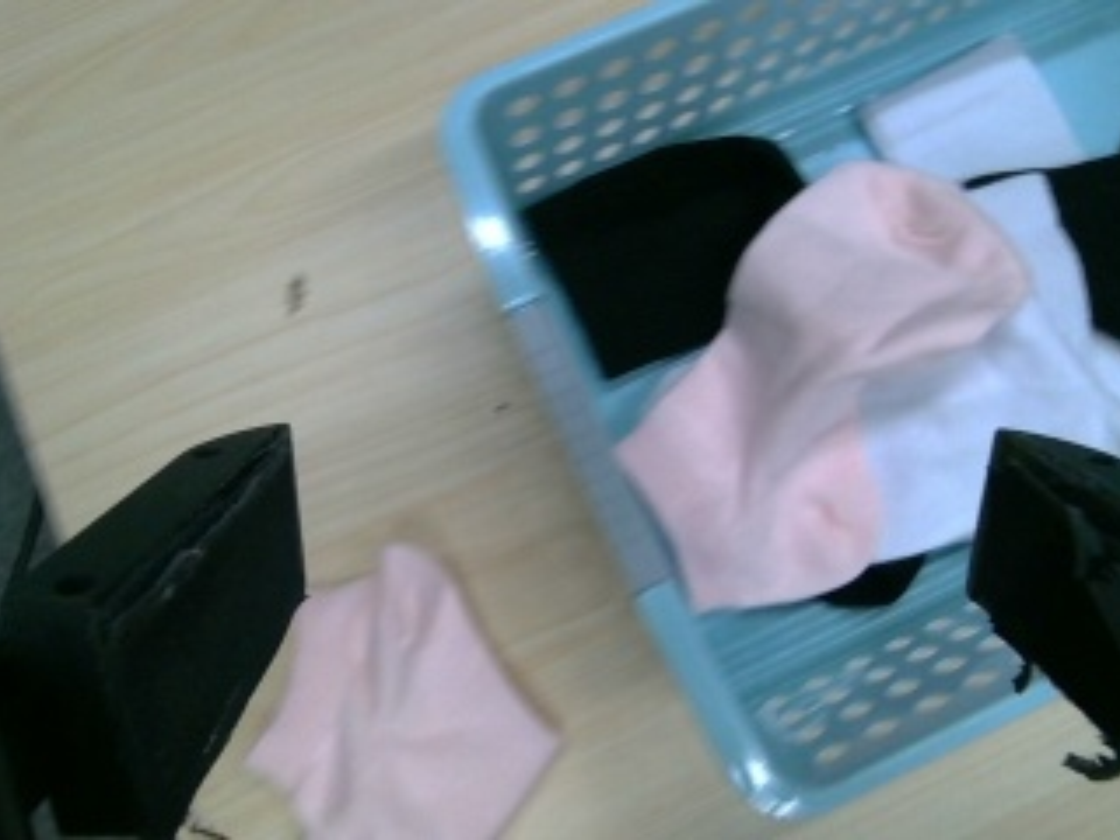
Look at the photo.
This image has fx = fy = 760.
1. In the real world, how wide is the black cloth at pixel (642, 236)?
94 millimeters
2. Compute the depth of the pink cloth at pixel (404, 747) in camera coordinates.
265 millimeters
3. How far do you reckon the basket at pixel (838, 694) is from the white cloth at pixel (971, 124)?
218 millimeters
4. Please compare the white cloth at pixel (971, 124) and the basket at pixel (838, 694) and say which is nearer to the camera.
the basket
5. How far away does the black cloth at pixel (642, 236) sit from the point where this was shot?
281 millimeters
